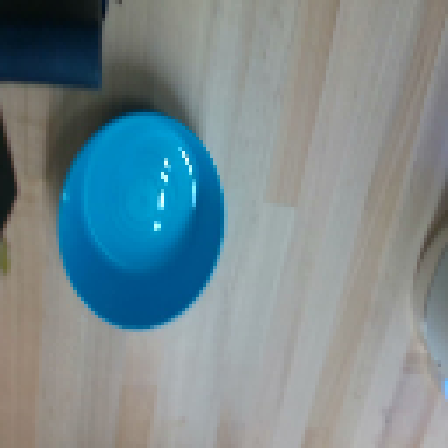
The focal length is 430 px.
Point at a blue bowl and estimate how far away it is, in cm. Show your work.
Position in the image: (141, 208)
Opposite edges: (61, 220), (222, 220)
Apparent size = 222 - 61 = 161 px
Physical size: about 12.5 cm
Depth = focal length * physical size / apparent size = 430 * 12.5 / 161 = 33.4 cm
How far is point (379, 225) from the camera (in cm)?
41.1
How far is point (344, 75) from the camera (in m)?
0.36
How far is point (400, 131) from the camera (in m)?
0.39
